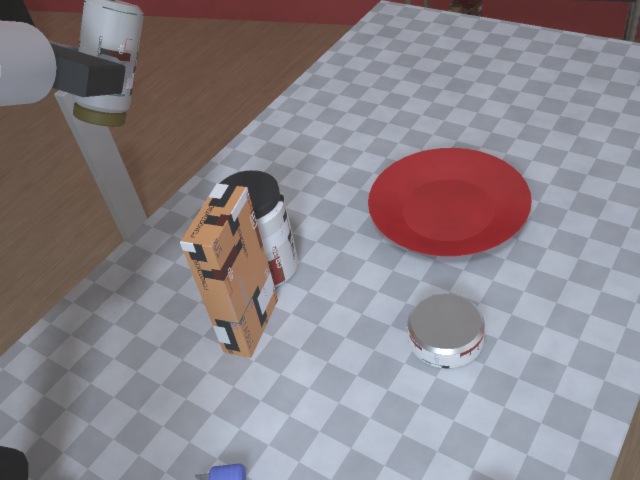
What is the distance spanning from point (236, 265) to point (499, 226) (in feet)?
1.184

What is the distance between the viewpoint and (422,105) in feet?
3.632

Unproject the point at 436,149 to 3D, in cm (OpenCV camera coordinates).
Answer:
(16.9, -13.1, 98.5)

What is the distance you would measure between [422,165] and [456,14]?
0.470 m

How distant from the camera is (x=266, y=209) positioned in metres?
0.783

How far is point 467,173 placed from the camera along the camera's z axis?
37.94 inches

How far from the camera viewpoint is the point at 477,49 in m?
1.203

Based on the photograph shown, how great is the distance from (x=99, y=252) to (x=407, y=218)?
1589 millimetres

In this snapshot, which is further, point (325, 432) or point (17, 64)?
point (325, 432)

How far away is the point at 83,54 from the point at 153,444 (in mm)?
410

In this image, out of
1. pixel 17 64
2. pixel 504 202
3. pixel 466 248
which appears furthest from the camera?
pixel 504 202

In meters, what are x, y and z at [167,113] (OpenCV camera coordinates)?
(-0.628, -0.521, 2.799)

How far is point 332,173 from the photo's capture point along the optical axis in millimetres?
1016

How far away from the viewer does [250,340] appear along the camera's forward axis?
0.788m

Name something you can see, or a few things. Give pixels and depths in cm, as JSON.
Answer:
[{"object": "jar", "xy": [114, 39], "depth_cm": 69.8}, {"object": "can", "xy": [446, 331], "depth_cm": 74.6}]

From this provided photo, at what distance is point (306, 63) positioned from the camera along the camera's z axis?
2931 millimetres

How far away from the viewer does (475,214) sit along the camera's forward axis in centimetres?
91.0

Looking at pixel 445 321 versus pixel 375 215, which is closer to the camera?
pixel 445 321
